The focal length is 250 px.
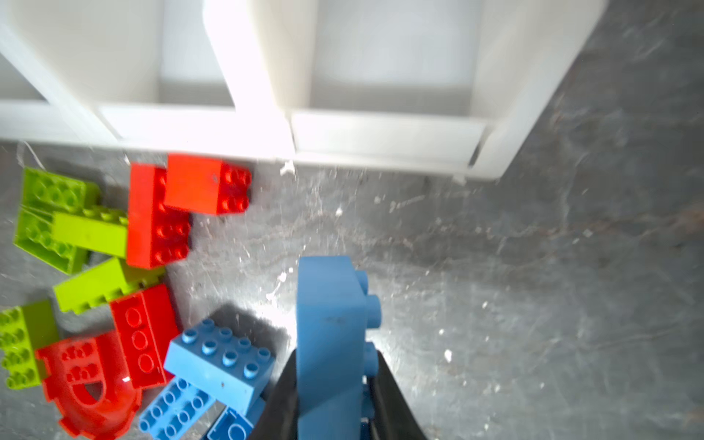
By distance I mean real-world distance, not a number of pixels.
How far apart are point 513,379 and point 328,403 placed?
0.147m

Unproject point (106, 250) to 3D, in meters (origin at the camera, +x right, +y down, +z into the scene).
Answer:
(-0.158, 0.019, 0.167)

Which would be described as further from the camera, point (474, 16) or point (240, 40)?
point (474, 16)

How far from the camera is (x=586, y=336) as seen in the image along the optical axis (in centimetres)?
14.3

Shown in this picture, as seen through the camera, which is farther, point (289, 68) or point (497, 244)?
point (497, 244)

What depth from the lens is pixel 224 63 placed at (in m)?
0.101

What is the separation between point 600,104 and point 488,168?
83mm

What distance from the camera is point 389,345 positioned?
16.5 centimetres

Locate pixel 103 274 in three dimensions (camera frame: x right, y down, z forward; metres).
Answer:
(-0.162, 0.035, 0.170)

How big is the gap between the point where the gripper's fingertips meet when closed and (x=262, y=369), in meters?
0.099

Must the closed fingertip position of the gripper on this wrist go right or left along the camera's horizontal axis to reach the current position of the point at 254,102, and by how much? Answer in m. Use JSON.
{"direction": "left", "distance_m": 0.037}

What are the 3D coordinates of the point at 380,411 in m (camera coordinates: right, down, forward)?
(0.010, 0.045, 0.061)

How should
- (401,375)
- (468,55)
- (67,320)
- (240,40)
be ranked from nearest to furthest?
1. (240,40)
2. (468,55)
3. (401,375)
4. (67,320)

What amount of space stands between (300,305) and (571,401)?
0.188 m

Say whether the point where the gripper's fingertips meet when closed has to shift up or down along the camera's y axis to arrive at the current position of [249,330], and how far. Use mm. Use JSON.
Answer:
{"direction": "down", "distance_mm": 27}

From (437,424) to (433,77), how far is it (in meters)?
0.206

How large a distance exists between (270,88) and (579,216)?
0.178 m

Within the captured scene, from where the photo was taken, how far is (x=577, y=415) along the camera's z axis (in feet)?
0.478

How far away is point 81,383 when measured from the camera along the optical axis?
0.206 metres

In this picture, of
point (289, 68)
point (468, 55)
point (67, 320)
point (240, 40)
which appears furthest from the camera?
point (67, 320)

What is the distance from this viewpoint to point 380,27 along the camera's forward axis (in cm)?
15.1

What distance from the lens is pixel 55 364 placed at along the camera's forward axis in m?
0.209

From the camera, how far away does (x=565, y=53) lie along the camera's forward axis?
77 mm

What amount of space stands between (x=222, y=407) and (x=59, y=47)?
236 millimetres

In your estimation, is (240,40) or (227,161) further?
(227,161)

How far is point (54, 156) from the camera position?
214mm

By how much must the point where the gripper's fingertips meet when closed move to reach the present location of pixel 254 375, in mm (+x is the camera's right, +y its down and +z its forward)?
(-52, 42, 63)
